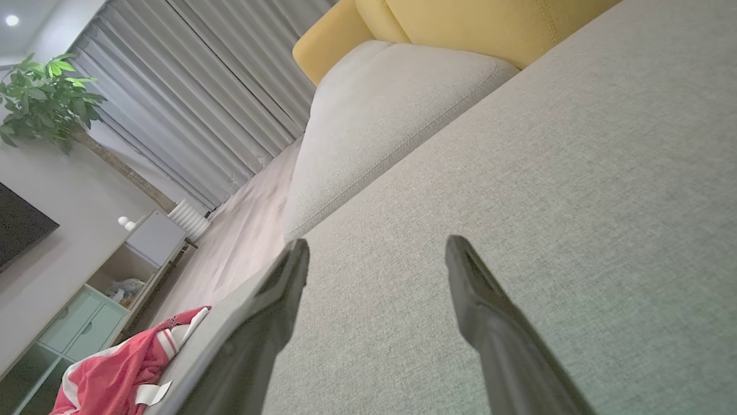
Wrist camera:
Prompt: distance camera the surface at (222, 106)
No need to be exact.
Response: Around 3.68 m

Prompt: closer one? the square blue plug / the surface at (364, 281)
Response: I can't find the square blue plug in this picture.

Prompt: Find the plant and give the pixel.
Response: (48, 99)

